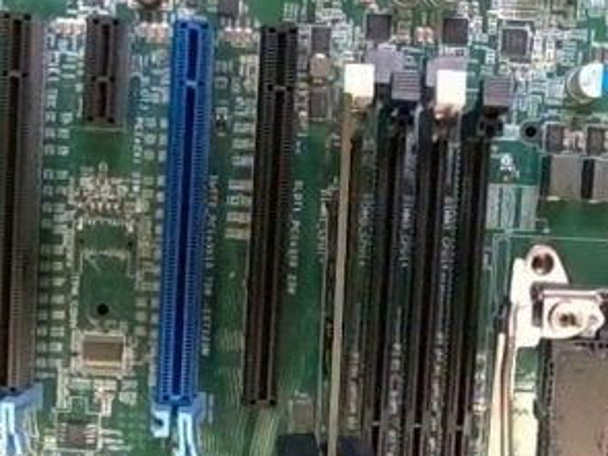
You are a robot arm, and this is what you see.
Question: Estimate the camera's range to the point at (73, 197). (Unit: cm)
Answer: 19.3cm

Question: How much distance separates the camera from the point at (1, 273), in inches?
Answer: 7.1in

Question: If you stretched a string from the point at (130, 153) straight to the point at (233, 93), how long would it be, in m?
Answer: 0.029m

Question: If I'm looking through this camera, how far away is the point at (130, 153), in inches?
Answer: 7.6in

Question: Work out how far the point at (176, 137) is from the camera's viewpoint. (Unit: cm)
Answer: 18.5cm

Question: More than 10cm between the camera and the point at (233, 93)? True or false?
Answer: True

